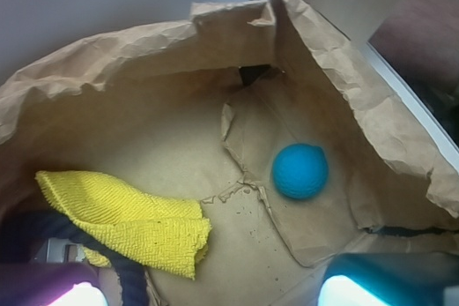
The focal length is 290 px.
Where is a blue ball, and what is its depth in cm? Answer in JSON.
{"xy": [299, 170], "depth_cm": 20.8}
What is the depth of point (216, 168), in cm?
24.2
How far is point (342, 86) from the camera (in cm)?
13.4
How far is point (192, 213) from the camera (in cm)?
20.5
